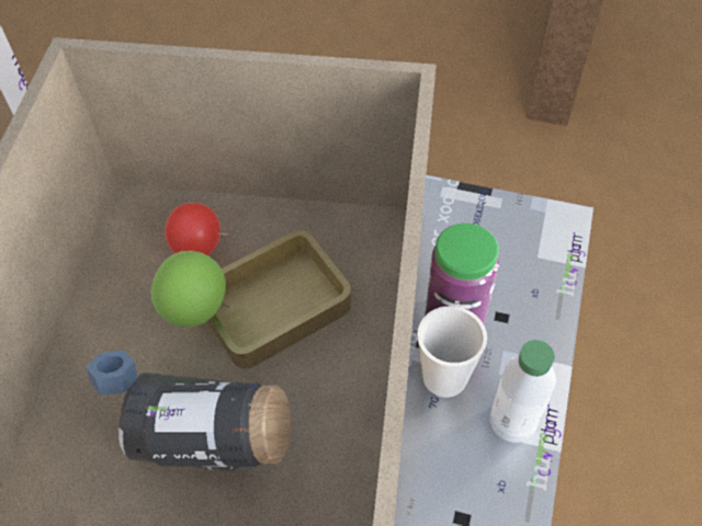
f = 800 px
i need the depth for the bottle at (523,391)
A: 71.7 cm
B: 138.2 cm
A
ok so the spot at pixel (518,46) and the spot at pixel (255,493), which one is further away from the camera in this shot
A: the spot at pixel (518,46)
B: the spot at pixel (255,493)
A
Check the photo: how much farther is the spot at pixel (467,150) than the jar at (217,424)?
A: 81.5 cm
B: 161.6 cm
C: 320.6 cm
B
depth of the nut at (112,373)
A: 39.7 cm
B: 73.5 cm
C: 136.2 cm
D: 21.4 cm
B
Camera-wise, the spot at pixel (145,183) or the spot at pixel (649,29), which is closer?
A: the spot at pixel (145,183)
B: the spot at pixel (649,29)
A
